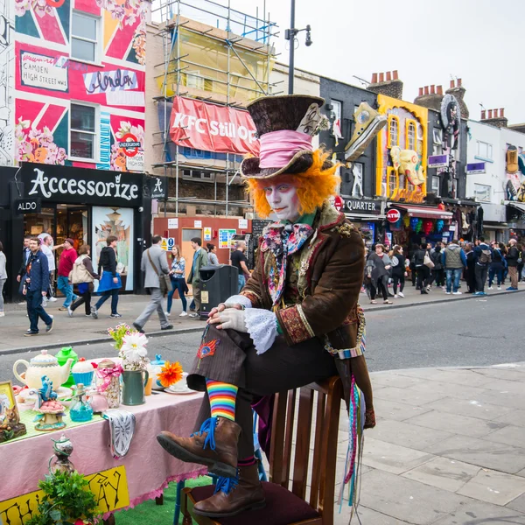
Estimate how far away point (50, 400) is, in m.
2.740
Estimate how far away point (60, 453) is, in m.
2.531
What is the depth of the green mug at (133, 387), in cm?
302.5
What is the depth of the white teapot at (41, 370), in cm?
309.8
